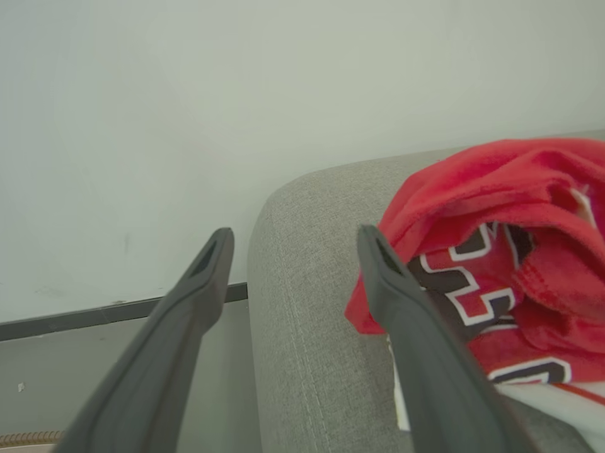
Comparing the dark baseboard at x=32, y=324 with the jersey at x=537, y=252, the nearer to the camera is the jersey.
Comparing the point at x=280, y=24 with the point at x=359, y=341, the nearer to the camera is the point at x=359, y=341.
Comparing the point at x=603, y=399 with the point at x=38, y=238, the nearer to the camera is the point at x=603, y=399.
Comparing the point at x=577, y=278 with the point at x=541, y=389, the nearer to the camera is the point at x=577, y=278.
